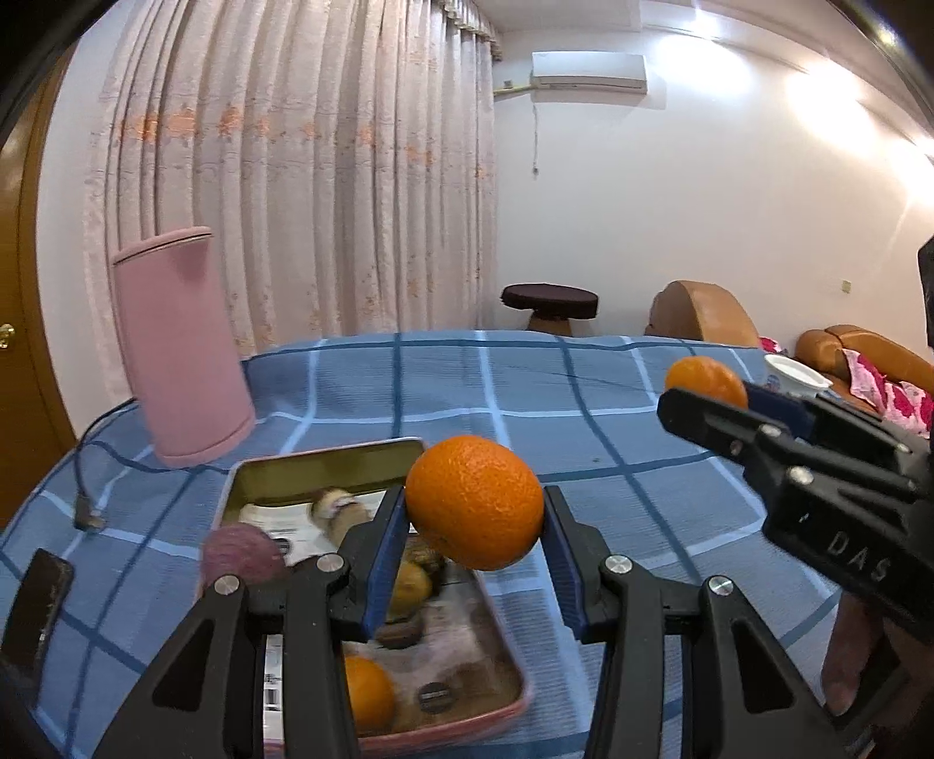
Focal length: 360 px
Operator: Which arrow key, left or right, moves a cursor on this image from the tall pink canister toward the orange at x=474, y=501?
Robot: right
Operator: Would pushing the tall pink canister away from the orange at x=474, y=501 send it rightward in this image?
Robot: no
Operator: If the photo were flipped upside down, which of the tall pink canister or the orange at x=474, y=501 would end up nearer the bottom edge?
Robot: the tall pink canister
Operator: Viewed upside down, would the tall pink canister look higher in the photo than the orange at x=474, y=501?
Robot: no
